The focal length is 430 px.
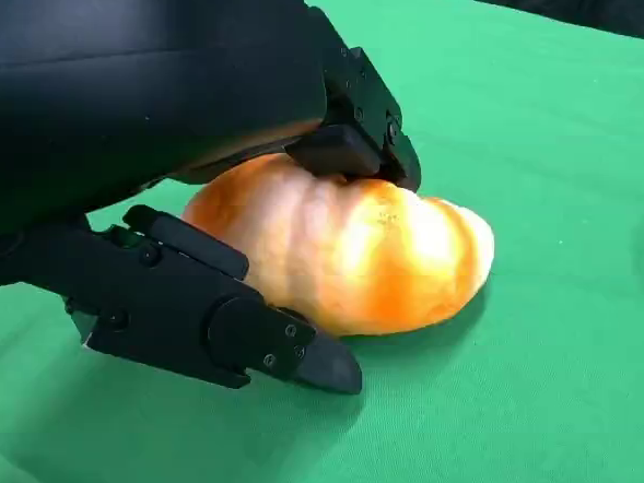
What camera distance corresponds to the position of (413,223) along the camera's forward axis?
0.125 m

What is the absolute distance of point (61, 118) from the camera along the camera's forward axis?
0.180ft

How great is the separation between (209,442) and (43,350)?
7.0 cm

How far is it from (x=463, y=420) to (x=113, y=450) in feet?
0.337

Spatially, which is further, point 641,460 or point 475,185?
point 475,185

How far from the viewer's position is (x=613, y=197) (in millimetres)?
202

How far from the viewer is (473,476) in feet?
0.383

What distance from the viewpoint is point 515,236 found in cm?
18.3

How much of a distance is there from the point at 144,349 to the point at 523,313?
130mm

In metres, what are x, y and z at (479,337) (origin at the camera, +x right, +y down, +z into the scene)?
(0.055, 0.034, 0.148)

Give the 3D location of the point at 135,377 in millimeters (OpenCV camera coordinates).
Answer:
(-60, 44, 140)

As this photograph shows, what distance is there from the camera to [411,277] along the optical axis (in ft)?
0.402

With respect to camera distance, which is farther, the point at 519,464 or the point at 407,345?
the point at 407,345

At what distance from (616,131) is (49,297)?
29.9 centimetres

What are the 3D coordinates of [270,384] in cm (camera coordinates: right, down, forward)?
(-1.6, 4.6, 13.7)

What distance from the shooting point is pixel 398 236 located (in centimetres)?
12.3

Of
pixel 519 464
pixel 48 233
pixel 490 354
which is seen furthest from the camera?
pixel 490 354

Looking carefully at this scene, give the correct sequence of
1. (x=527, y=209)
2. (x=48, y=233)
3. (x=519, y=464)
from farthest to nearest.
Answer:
1. (x=527, y=209)
2. (x=519, y=464)
3. (x=48, y=233)

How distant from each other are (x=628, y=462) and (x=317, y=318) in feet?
0.321

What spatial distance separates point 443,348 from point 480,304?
0.083 ft

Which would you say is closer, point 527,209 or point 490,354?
point 490,354

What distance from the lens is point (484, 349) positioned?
14.5 centimetres

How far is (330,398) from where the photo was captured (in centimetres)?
13.4
